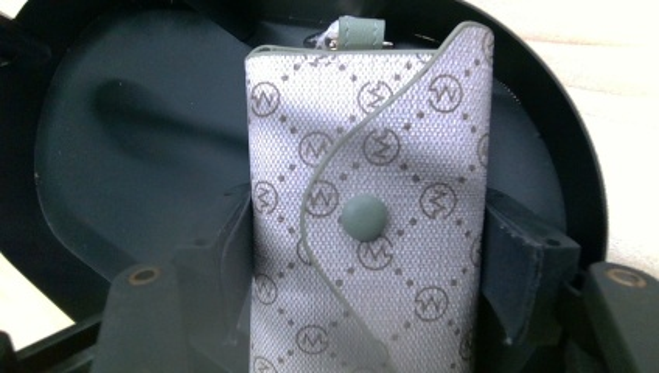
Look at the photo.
distance from camera to pixel [338, 114]? No need to be exact.
Answer: 7cm
Which of the two, pixel [114, 162] or the grey patterned key pouch seen at [370, 210], is further from the camera?
Answer: pixel [114, 162]
Pixel [296, 336] and pixel [42, 27]: which is further from the camera?
Answer: pixel [42, 27]
Need the farther of pixel [487, 322] and pixel [90, 143] from the camera.
Answer: pixel [90, 143]
